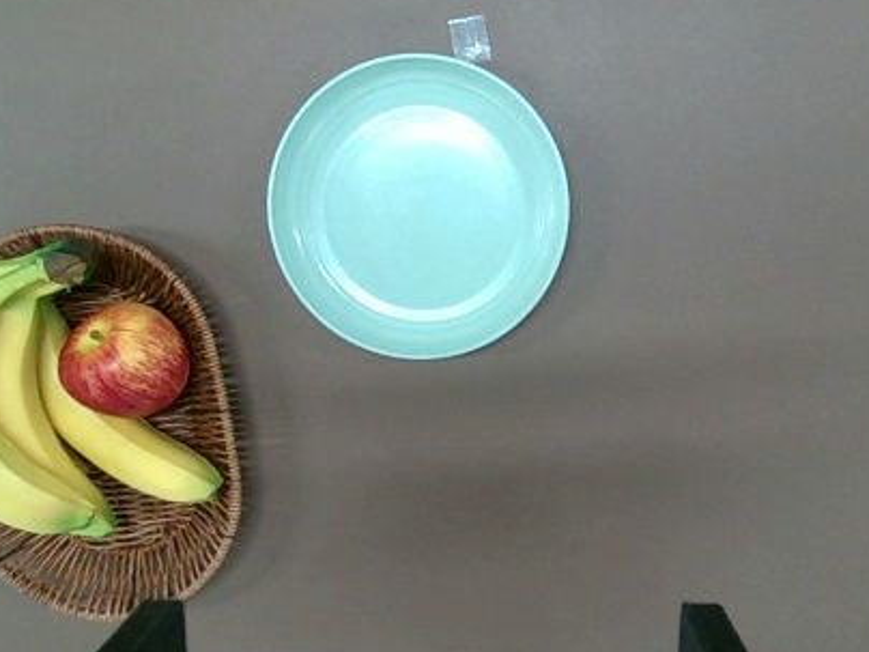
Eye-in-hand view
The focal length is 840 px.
Q: Sideways move to line up with the plate located at (418, 192), please.
A: Left: 3.7 centimeters.
Q: Tell me the distance from the camera to the plate located at (418, 192).
A: 55.6 centimeters.
Q: In the image, to point at the plate located at (418, 192), up or down for the end effector?
A: Up.
